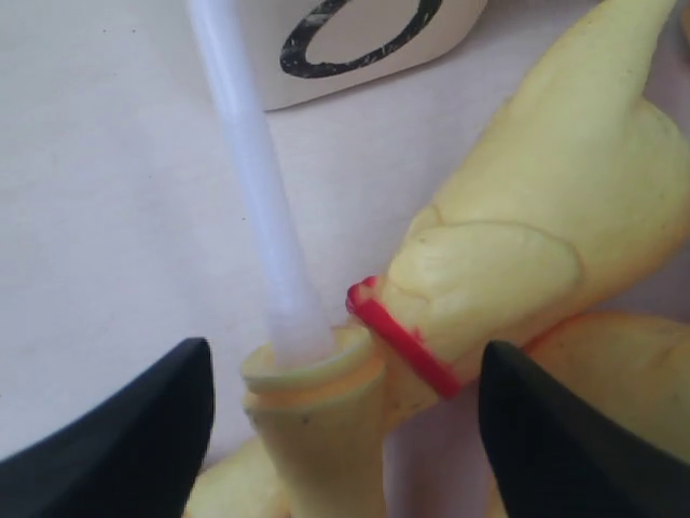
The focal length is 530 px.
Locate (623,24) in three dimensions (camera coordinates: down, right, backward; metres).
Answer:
(-0.066, 0.088, -0.168)

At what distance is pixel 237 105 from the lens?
21.5 cm

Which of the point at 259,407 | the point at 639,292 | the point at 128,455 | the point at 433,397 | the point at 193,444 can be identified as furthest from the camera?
the point at 639,292

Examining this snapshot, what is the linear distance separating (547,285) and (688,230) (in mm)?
54

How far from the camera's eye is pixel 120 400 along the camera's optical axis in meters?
0.088

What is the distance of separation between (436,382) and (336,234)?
8.7 centimetres

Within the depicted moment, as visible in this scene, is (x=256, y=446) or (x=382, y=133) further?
(x=382, y=133)

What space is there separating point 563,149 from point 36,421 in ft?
0.675

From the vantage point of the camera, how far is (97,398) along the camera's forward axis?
0.202 metres

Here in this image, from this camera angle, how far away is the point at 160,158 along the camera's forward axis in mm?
232

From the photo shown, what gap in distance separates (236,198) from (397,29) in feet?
0.313

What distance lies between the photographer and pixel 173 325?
8.34 inches

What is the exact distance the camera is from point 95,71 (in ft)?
0.793

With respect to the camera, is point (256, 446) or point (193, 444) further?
point (256, 446)

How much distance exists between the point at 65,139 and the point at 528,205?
0.192 meters

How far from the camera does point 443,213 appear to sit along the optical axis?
0.547 ft

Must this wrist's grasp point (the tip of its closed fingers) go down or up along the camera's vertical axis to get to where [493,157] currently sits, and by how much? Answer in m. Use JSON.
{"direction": "up", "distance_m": 0.057}

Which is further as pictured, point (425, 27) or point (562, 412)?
point (425, 27)

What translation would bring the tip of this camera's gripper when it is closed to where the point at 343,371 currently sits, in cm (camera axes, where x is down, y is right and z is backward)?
(0.3, -0.2, -1.6)

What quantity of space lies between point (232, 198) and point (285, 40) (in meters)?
0.074

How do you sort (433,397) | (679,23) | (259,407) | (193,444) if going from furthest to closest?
(679,23) → (433,397) → (259,407) → (193,444)

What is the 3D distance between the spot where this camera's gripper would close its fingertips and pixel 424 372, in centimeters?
4.7

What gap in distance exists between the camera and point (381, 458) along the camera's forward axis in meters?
0.146

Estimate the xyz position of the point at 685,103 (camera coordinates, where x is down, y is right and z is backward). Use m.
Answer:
(-0.065, 0.168, -0.264)

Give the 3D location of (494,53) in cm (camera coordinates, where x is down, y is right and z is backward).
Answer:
(-8.9, 7.4, -26.3)

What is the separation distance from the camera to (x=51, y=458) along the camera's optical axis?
0.071m

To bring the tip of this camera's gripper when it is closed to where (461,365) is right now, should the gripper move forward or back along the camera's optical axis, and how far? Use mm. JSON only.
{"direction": "forward", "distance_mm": 42}
